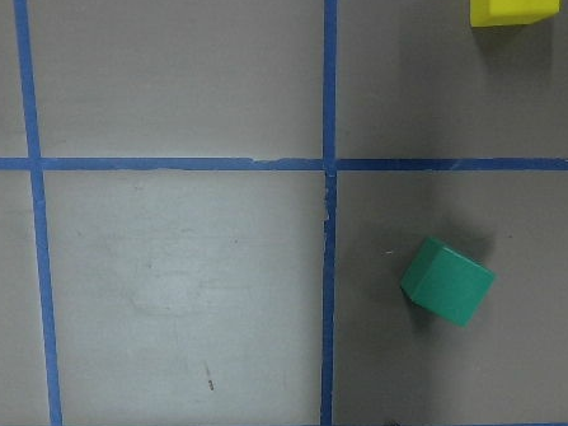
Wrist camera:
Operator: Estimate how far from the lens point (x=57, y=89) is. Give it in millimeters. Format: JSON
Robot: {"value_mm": 476}
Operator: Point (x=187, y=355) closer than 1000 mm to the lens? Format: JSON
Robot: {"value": true}
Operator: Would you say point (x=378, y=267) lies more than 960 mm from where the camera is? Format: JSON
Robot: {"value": false}
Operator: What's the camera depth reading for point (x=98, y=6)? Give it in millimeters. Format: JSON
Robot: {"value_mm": 467}
